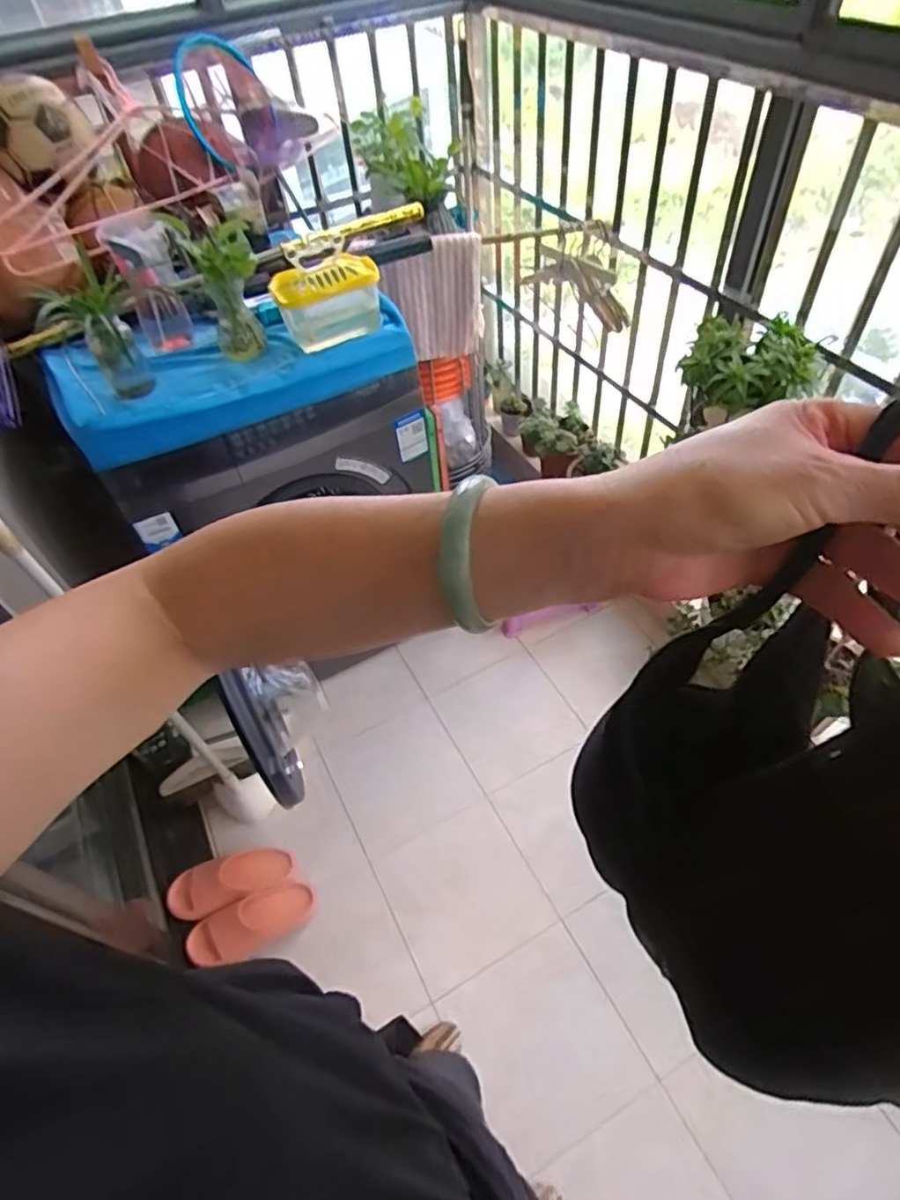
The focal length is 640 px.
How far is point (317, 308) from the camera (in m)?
1.107
